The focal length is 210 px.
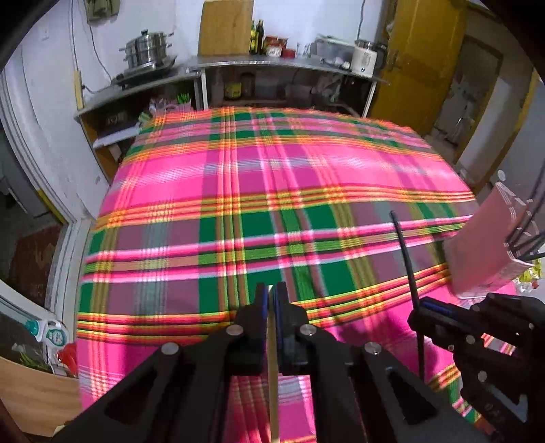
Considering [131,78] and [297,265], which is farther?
[131,78]

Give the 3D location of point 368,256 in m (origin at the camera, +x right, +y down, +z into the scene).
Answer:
(0.115, 0.025, 0.223)

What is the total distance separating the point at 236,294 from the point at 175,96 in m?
1.096

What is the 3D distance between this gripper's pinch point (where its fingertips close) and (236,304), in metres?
0.070

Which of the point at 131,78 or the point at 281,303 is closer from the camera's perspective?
the point at 281,303

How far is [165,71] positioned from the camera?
682mm

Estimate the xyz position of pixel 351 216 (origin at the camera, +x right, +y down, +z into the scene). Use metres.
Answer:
(0.104, -0.023, 0.249)

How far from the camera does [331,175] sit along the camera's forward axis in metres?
0.285

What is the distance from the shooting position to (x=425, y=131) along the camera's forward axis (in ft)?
4.536

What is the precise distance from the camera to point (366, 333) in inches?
6.86

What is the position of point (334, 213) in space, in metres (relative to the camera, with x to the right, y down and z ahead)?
(0.080, -0.026, 0.249)

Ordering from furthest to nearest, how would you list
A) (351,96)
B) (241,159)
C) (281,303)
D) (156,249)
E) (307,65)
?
1. (351,96)
2. (307,65)
3. (241,159)
4. (156,249)
5. (281,303)

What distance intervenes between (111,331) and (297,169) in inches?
12.21

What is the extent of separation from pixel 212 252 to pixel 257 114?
0.335 m

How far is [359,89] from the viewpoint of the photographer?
3.651ft

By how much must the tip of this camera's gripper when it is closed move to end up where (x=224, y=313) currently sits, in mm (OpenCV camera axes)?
(-41, 38, 49)

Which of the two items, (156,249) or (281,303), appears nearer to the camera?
(281,303)

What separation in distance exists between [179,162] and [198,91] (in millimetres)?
819

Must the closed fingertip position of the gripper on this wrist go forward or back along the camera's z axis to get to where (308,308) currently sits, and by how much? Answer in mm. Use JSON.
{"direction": "forward", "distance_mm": 57}

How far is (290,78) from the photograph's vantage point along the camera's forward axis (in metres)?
1.127

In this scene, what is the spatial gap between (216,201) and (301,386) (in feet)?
0.729

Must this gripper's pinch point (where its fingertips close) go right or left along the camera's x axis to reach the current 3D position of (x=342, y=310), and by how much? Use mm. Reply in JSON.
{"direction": "right", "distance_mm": 73}

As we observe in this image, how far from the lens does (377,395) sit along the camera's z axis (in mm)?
43

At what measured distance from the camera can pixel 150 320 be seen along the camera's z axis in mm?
166

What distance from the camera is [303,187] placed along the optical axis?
0.884 ft

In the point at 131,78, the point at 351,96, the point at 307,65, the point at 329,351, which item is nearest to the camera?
the point at 329,351

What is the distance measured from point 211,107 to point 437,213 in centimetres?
133.8
